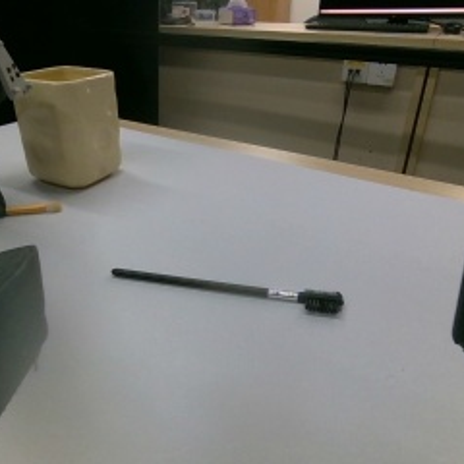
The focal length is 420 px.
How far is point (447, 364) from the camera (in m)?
0.23
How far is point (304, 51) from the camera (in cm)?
114.3
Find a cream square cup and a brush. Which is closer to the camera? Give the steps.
Cream square cup: pixel (66, 109), depth ≈ 39.6 cm
Brush: pixel (323, 302), depth ≈ 27.5 cm
Depths: 27.5 < 39.6
Closer: brush
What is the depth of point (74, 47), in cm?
118.5
